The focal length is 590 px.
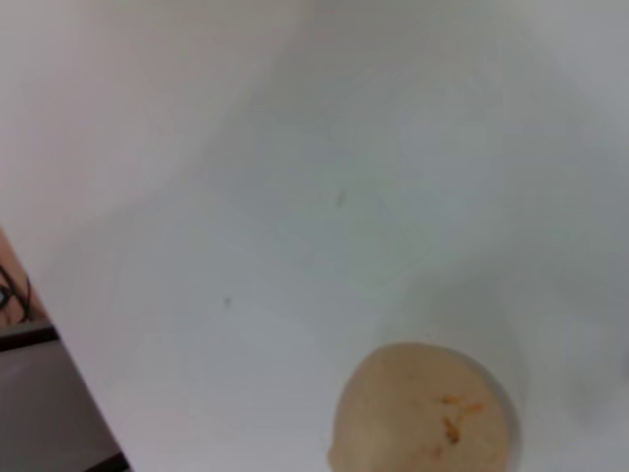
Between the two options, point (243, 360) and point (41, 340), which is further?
point (41, 340)

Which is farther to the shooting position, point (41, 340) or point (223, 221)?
point (41, 340)

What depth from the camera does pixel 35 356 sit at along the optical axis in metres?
0.558

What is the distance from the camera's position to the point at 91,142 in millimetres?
288

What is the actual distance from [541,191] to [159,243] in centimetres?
16.5

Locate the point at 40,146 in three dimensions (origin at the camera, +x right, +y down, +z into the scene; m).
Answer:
(-0.140, -0.046, 0.299)

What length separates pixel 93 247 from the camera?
288mm

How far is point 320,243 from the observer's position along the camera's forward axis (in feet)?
0.804

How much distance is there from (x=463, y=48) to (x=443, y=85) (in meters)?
0.015

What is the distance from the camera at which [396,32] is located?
23.2 centimetres

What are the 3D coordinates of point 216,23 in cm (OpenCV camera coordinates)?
(-4.6, -9.4, 26.2)

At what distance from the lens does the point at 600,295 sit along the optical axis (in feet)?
0.678

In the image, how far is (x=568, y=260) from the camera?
0.690 feet

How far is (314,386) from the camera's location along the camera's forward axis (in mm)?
247

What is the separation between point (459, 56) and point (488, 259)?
3.00 inches

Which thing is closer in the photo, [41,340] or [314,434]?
[314,434]

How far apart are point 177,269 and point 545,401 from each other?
0.162 meters
